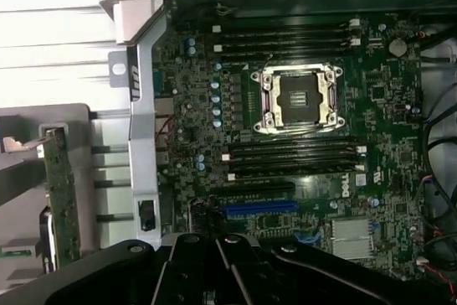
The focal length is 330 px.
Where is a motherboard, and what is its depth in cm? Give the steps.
Position in the image: (288, 117)
Opposite edges: (287, 18), (288, 235)
Size in pixels = √((288 - 287)² + (235 - 18)²) = 217 px
Physical size ≈ 23.9 cm
Depth = focal length · physical size / size in pixels = 330 · 23.9 / 217 = 36.3 cm
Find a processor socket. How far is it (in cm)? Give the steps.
Position in the image: (300, 105)
Opposite edges: (261, 100), (336, 97)
Size in pixels = √((336 - 261)² + (100 - 97)²) = 75 px
Physical size ≈ 8.2 cm
Depth = focal length · physical size / size in pixels = 330 · 8.2 / 75 = 36.1 cm
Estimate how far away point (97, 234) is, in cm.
37.9
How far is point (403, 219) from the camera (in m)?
0.371
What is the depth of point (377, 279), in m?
0.084
